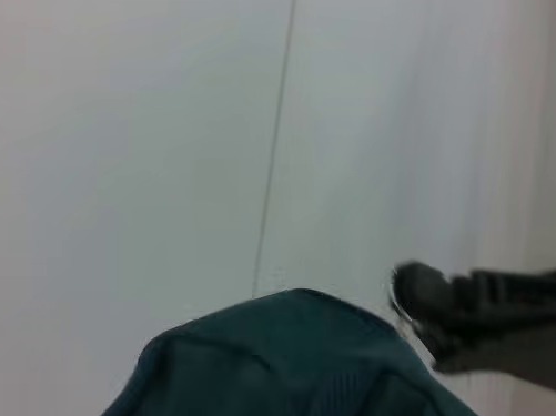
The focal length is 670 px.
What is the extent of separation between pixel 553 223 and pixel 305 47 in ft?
3.20

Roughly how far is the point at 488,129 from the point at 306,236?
610 mm

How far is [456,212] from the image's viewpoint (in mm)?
1100

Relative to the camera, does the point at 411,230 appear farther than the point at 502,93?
No

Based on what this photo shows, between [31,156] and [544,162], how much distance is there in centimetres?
130.2

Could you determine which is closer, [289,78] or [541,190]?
[289,78]

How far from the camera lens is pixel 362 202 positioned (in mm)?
827

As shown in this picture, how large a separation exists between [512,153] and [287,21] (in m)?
0.80

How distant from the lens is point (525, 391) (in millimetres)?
1446

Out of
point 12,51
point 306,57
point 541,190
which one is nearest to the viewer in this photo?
point 12,51

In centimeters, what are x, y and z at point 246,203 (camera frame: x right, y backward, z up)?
(-2.9, -63.5, 0.4)

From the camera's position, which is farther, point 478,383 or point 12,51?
point 478,383

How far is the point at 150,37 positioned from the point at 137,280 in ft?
0.62

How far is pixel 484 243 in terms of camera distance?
122.6cm

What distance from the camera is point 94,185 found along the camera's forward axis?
1.584 ft

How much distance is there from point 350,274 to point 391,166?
0.538ft

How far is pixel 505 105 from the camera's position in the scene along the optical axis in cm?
127.6

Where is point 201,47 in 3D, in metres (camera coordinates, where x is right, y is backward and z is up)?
(-0.065, -0.569, 0.136)

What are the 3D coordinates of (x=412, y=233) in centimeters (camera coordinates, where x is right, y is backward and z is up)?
(18.8, -96.0, -3.6)

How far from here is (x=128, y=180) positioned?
0.51 metres

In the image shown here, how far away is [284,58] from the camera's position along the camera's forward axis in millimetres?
671

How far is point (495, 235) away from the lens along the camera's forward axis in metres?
1.28

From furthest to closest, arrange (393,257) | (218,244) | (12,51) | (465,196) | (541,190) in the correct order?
(541,190)
(465,196)
(393,257)
(218,244)
(12,51)
